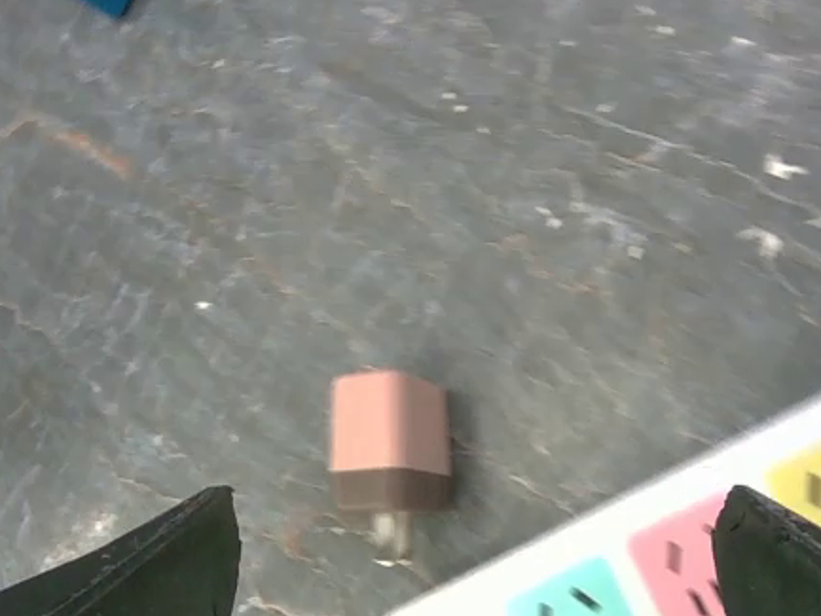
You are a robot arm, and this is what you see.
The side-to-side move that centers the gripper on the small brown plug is 2.7 centimetres to the left.
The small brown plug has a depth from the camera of 25.4 centimetres.
